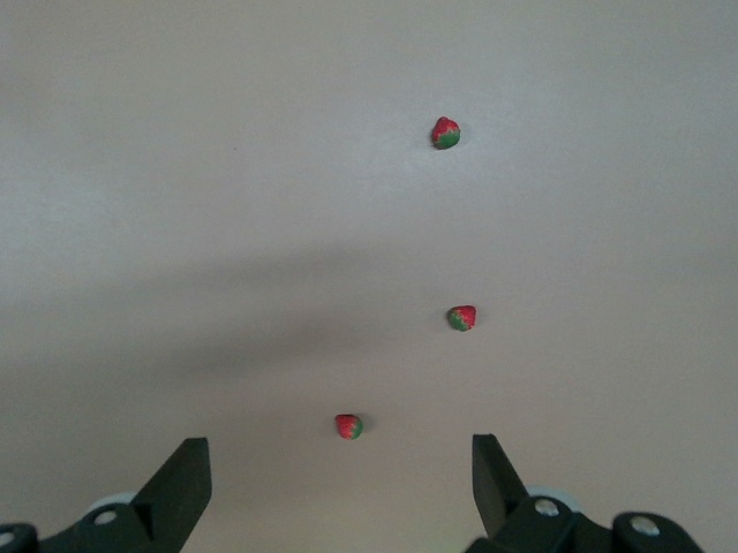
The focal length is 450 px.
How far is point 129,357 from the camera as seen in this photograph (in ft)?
1.964

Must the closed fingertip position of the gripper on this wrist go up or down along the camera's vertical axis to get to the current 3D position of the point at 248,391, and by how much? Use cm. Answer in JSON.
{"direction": "down", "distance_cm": 9.5}

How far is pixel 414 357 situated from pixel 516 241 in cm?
20.3

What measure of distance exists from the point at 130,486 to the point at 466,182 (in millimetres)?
631

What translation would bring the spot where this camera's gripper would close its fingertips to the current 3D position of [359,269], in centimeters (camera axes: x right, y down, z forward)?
(-0.6, -7.2, 41.5)

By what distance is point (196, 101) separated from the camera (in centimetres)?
53.8

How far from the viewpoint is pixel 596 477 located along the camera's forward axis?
0.639 meters

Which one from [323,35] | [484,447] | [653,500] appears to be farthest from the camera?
[653,500]

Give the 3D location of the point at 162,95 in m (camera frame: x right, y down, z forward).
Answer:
(-0.254, -0.222, 0.536)

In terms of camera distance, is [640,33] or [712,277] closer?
[640,33]

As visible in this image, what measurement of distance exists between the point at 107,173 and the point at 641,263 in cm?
69.2

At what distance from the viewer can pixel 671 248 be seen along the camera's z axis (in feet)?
1.886

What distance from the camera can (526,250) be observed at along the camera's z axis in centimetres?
57.5

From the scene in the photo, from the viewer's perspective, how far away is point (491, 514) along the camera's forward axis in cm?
12.6

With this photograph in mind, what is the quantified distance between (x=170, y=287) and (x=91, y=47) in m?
0.300

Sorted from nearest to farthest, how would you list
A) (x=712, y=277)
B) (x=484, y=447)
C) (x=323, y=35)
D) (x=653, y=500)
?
(x=484, y=447) → (x=323, y=35) → (x=712, y=277) → (x=653, y=500)

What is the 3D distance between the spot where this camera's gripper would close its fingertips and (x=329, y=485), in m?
0.534

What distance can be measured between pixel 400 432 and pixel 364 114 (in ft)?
1.397

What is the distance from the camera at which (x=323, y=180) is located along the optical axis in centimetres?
55.7

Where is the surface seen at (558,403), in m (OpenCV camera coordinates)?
(0.259, 0.174, 0.616)

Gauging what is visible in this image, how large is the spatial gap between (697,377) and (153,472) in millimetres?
773

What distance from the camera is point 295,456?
0.629 m

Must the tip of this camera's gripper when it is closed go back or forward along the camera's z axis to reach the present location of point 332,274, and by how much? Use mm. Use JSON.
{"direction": "forward", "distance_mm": 416}

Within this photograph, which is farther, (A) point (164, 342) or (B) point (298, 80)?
(A) point (164, 342)

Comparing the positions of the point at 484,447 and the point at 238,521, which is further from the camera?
the point at 238,521

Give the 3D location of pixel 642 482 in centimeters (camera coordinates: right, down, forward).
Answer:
(39.3, 29.6, 64.0)

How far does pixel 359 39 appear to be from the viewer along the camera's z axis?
0.526 meters
